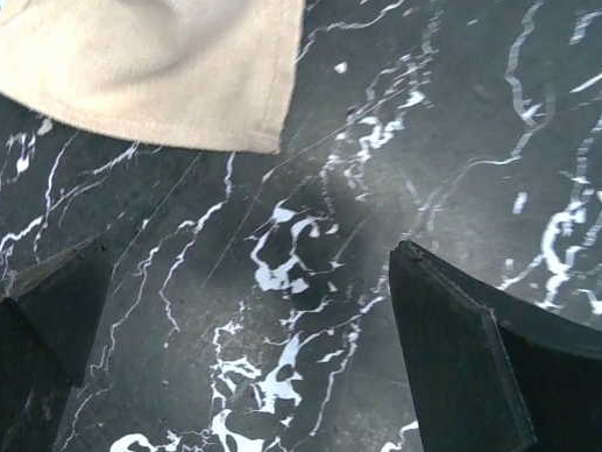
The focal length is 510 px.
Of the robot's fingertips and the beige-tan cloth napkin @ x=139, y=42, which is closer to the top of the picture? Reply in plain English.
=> The beige-tan cloth napkin @ x=139, y=42 is closer to the top edge than the robot's fingertips.
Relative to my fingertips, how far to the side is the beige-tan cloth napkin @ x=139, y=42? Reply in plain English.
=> For the beige-tan cloth napkin: 5.0 cm to the left.
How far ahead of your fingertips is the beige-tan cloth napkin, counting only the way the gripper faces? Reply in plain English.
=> 11.3 cm or so.
